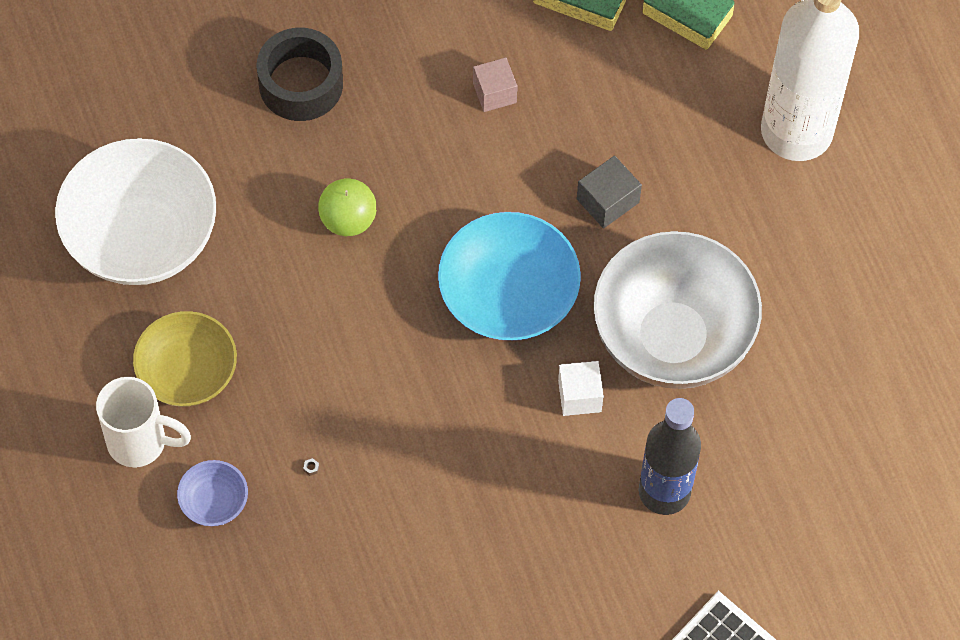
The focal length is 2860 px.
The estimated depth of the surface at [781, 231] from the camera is 11 ft.
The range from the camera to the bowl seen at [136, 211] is 11 ft.
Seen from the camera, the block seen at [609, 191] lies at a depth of 11 ft.
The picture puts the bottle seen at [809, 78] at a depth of 11 ft.
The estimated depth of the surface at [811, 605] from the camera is 10 ft.
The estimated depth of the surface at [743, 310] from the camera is 11 ft.
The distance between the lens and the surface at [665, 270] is 11 ft.
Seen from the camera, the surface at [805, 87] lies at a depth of 11 ft.
